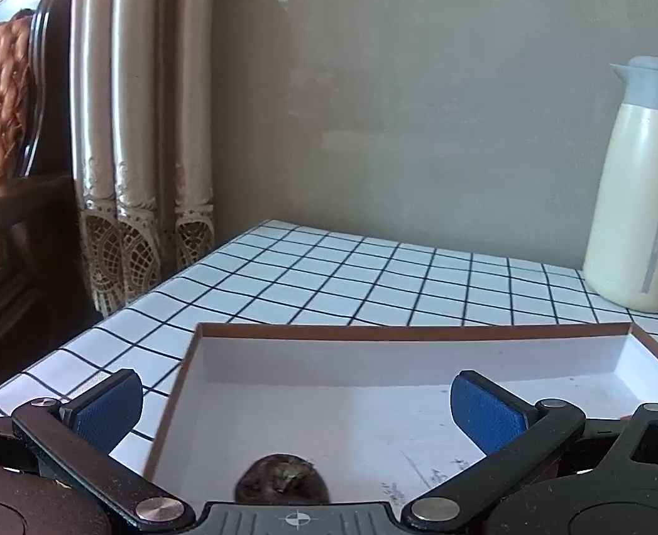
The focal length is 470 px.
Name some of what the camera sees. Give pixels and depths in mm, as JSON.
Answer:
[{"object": "table", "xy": [361, 273], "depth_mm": 511}, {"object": "shallow white box", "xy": [424, 348], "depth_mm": 309}, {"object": "dark round fruit", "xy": [283, 481], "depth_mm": 200}]

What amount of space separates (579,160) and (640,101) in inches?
5.52

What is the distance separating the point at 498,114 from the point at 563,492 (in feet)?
1.869

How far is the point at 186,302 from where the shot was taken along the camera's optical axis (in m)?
0.424

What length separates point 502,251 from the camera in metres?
0.605

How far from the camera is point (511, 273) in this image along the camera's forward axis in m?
0.533

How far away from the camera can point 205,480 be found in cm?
22.7

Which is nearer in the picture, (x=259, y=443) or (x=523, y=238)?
(x=259, y=443)

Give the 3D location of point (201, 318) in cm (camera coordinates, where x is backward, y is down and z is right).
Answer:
(-39.6, 4.4, -11.0)

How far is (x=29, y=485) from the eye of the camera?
5.8 centimetres

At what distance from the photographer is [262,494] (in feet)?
0.645

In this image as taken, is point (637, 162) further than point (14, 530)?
Yes

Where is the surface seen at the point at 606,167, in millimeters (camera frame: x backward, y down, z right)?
(-458, -111, 316)

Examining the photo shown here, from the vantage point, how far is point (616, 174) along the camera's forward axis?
17.18 inches

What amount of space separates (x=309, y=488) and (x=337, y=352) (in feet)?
0.375

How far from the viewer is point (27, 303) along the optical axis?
0.627 meters

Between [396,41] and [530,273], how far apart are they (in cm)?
33.9

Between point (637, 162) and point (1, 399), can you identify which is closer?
point (1, 399)
